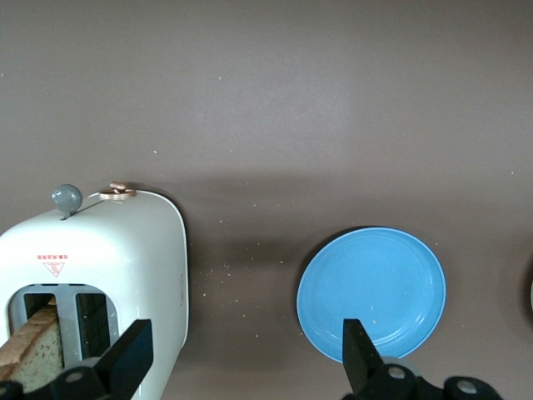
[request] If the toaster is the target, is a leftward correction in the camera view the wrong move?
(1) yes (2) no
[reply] (2)
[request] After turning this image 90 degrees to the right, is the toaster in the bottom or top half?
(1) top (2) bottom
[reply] (1)
